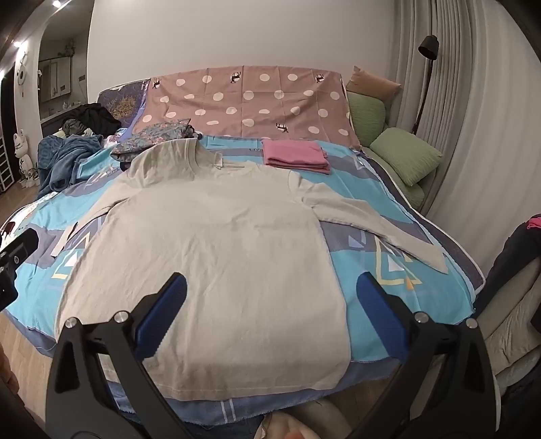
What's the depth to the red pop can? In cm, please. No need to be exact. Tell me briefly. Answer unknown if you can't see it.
unknown

